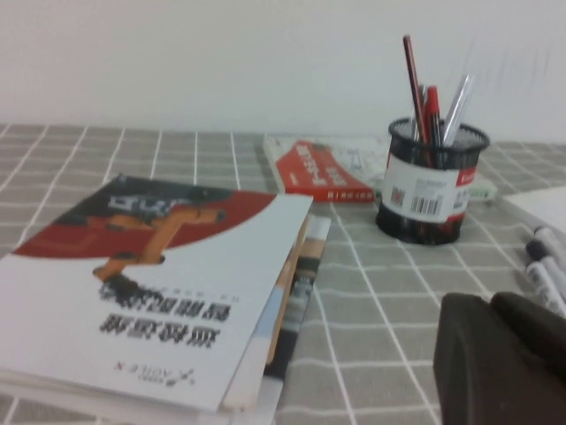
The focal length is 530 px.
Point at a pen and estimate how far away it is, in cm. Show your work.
Position in the image: (455, 115)
Endpoints: (445, 146), (467, 75)
Apparent size = √((467 - 445)² + (146 - 75)²) = 74 px
Real size ≈ 6.5 cm
Distance from the camera = focal length · real size / apparent size = 530 · 6.5 / 74 = 46.6 cm
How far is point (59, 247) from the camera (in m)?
0.447
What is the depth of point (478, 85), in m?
0.770
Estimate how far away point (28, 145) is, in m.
0.683
